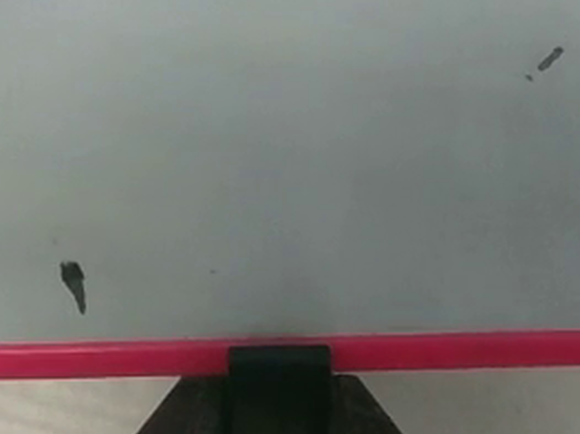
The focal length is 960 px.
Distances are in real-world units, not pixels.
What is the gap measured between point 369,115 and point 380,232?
0.018 metres

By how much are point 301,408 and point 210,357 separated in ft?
0.086

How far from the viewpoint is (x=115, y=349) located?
0.495ft

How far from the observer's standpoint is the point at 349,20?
0.487 ft

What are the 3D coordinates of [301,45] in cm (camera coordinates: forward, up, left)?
(14.8, 2.6, -0.2)

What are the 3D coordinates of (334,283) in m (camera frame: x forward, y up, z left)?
(0.152, -0.011, -0.007)

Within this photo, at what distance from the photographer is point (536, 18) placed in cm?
14.9

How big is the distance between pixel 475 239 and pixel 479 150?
0.046 ft

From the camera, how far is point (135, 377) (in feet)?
0.507

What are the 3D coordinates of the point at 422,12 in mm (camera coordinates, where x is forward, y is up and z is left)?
(149, 31, -20)

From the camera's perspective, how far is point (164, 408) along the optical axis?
12.2 centimetres

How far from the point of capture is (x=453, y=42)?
149mm

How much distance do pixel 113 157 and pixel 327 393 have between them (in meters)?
0.051

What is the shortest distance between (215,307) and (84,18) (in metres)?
0.048

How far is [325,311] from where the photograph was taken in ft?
0.499

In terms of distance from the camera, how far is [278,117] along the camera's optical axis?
0.491 ft

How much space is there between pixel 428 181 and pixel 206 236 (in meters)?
0.036

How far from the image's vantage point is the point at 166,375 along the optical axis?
0.151 metres
